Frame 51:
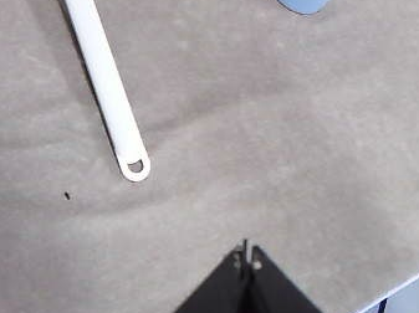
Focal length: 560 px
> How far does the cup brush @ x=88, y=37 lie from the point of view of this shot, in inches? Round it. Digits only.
16
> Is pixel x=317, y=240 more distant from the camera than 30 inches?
no
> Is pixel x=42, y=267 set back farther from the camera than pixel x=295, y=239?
no
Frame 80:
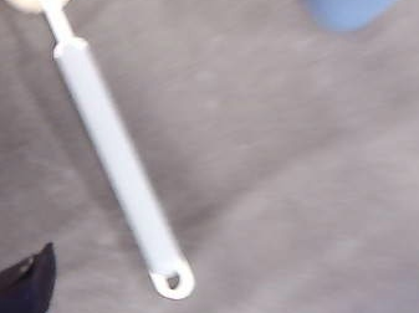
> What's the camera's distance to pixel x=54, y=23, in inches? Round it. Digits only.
14
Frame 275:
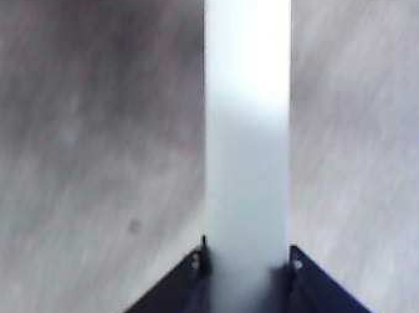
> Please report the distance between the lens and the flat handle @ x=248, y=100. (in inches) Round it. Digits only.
4
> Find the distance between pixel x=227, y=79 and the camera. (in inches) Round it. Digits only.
4
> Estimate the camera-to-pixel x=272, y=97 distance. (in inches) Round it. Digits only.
4
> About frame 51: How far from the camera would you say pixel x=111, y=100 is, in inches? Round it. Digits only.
15
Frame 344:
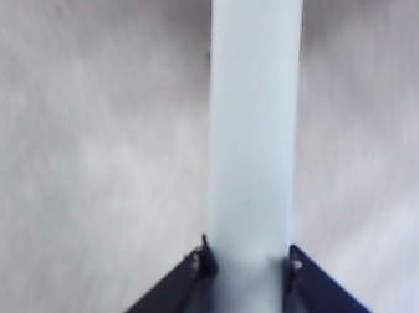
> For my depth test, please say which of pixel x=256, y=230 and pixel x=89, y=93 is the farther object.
pixel x=89, y=93
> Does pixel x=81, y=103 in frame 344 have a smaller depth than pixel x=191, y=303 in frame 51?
no
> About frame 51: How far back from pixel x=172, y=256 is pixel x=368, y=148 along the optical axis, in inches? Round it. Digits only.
4
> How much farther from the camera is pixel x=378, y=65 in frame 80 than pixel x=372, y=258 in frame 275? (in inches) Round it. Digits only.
7
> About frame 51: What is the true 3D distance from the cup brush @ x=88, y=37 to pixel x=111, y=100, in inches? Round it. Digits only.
2
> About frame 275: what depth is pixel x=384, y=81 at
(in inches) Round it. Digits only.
9
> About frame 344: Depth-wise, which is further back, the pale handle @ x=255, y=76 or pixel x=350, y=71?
pixel x=350, y=71
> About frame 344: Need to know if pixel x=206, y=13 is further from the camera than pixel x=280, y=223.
yes
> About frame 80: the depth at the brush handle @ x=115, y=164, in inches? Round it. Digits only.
13
